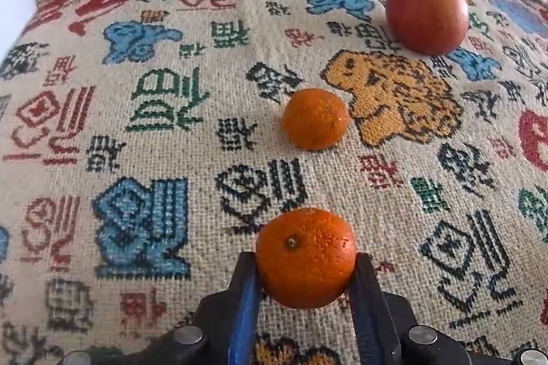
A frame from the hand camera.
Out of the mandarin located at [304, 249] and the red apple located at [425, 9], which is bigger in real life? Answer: red apple
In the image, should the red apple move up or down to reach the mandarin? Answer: down
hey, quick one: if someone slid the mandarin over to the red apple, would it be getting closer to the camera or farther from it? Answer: farther
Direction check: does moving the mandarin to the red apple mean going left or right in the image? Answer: right
